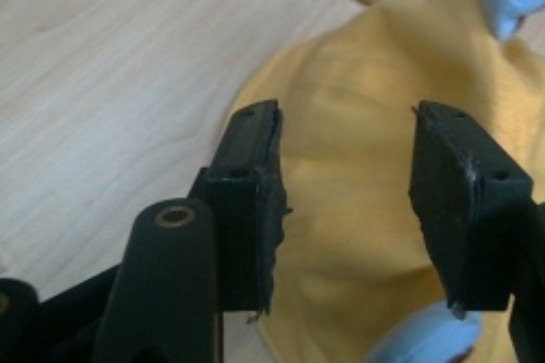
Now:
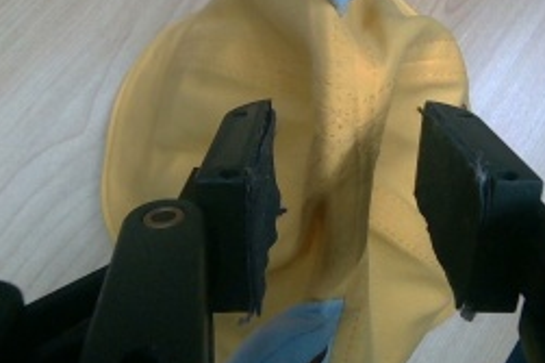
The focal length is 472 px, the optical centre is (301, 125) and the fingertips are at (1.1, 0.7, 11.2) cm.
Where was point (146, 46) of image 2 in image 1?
[263, 63]
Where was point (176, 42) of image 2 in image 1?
[300, 61]
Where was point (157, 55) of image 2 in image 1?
[276, 71]
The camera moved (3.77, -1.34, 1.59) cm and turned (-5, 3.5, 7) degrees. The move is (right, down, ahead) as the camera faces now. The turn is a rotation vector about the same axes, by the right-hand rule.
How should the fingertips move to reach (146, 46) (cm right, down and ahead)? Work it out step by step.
Match in image 1: (263, 63)
Lens distortion: small
Corrected for the turn = (263, 63) rotated by (5, -3.5, -7) degrees = (223, 27)
Shift in x = 223 - 146 = 77 px
Pixels from centre = 223 - 301 = -78 px
Depth = (focal length * move right - pixels from centre * move ahead) / shift = (472 * 3.77 - (-78) * 1.59) / 77 = (1779.44 - (-124.02)) / 77 = 1903.46 / 77 = 24.7 cm
Right of the camera = (x - centre x) * depth / focal length = (146 - 301) * 24.7 / 472 = -8.1 cm
Down from the camera = (y - centre y) * depth / focal length = (46 - 125) * 24.7 / 472 = -4.1 cm
From the fingertips = (right, down, depth) - fingertips = (-8.1, -4.1, 24.7) - (1.1, 0.7, 11.2) = (-9.2, -4.8, 13.5) cm
Is that point where the fingertips would close? no
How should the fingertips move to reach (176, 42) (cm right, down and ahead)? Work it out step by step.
Match in image 1: (300, 61)
Lens distortion: small
Corrected for the turn = (300, 61) rotated by (5, -3.5, -7) degrees = (260, 21)
Shift in x = 260 - 176 = 84 px
Pixels from centre = 260 - 301 = -41 px
Depth = (focal length * move right - pixels from centre * move ahead) / shift = (472 * 3.77 - (-41) * 1.59) / 84 = (1779.44 - (-65.19)) / 84 = 1844.63 / 84 = 22.0 cm
Right of the camera = (x - centre x) * depth / focal length = (176 - 301) * 22.0 / 472 = -5.8 cm
Down from the camera = (y - centre y) * depth / focal length = (42 - 125) * 22.0 / 472 = -3.9 cm
From the fingertips = (right, down, depth) - fingertips = (-5.8, -3.9, 22.0) - (1.1, 0.7, 11.2) = (-6.9, -4.6, 10.8) cm
Is that point where the fingertips would close? no
